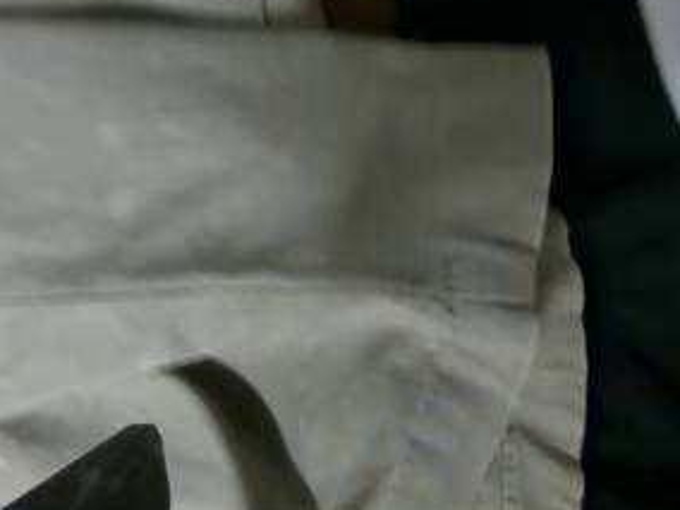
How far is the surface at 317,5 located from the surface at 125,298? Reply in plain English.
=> About 7.5 centimeters apart.
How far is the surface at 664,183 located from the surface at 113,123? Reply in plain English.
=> About 12.0 centimeters apart.
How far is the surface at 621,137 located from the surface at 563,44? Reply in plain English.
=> About 2.5 centimeters apart.
